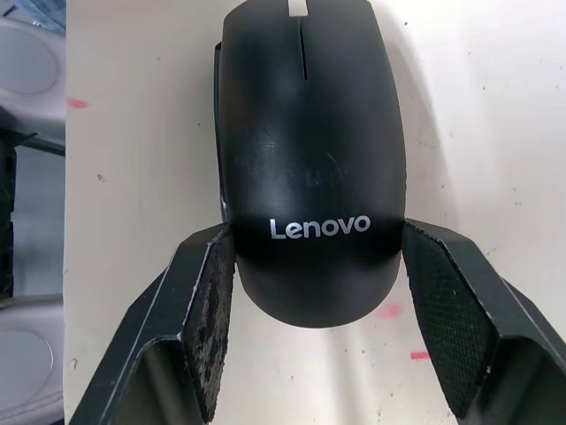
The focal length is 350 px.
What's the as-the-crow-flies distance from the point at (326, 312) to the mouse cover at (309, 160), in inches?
1.6
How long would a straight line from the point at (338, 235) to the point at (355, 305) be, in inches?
0.8
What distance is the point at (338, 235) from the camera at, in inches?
3.4
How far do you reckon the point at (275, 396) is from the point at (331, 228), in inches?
2.7
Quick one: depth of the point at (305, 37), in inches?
3.8
